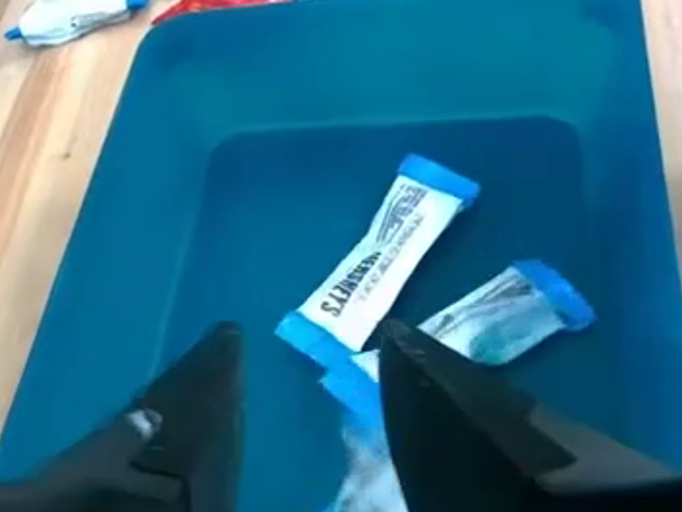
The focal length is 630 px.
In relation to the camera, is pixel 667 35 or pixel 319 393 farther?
pixel 667 35

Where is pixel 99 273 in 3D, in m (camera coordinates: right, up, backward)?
(-0.087, -0.006, -0.219)

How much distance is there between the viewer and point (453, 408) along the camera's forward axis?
0.078 m

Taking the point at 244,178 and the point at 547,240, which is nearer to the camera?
the point at 547,240

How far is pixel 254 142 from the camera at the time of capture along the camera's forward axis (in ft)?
0.979

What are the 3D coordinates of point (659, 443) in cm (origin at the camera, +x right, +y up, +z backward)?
(8.2, -4.9, -17.4)

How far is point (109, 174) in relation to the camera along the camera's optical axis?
22.6cm

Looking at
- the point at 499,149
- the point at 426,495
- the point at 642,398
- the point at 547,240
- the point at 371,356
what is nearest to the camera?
the point at 426,495

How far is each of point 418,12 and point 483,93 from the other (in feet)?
0.158

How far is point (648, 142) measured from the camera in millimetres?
193

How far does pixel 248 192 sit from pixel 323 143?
4.1cm

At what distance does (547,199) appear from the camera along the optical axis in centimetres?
25.7

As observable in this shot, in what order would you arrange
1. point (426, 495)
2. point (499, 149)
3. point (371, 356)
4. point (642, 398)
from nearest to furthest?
point (426, 495), point (642, 398), point (371, 356), point (499, 149)

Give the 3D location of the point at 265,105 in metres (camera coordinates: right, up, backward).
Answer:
(-0.035, 0.070, -0.288)

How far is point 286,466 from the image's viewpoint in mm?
224

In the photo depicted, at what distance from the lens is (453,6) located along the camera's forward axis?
23.8 centimetres

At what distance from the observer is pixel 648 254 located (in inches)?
7.45

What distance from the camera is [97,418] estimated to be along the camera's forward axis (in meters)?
0.216

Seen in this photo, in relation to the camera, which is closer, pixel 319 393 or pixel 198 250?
pixel 319 393

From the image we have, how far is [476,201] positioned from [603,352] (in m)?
0.075

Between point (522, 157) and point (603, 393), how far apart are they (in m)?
0.100

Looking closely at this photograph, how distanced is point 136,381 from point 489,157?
17.1cm

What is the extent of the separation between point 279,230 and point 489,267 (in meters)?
0.088
